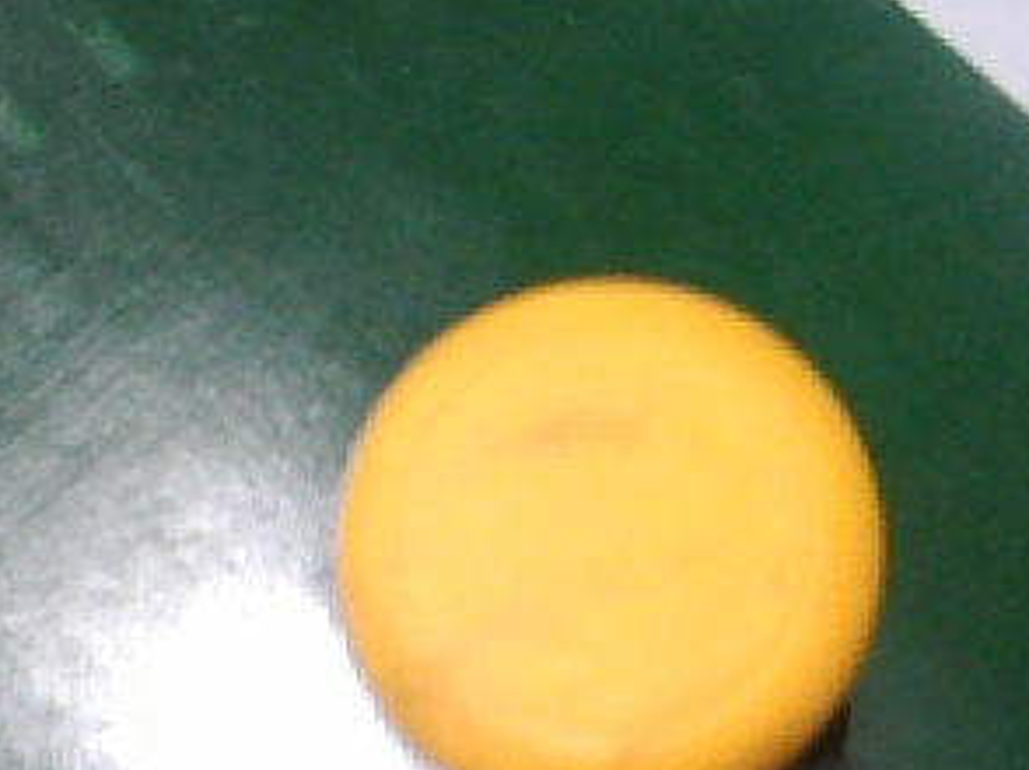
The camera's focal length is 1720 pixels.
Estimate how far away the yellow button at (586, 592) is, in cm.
12.5
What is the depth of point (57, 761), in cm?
18.8
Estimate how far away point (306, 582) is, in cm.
19.5
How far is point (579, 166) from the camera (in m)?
0.211
